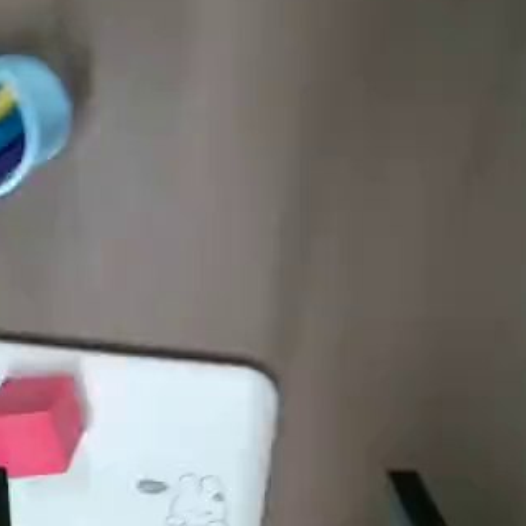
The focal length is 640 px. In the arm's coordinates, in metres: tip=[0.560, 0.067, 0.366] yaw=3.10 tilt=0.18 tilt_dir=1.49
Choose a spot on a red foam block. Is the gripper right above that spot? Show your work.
Red foam block: at (30, 424)
Spot straight below the gripper: (234, 199)
Gap right in the image ≈ -0.161 m
Gap up in the image ≈ -0.170 m
Image right, in the arm's axes = (cos(yaw), sin(yaw)) = (cos(3.10), sin(3.10)) = (-0.999, 0.042)
Image up, in the arm's axes = (-sin(yaw), cos(yaw)) = (-0.042, -0.999)
Move = gap right · image right + gap up · image up = -0.161 · (-0.999, 0.042) + (-0.170) · (-0.042, -0.999) = (0.168, 0.163) m
Goal = tip + move = (0.560, 0.067) + (0.168, 0.163) = (0.728, 0.230) m
Distance to move = √(0.168² + 0.163²) = 0.234 m
Lined up (within 0.02 m)? 0.234 ≥ 0.02, so no
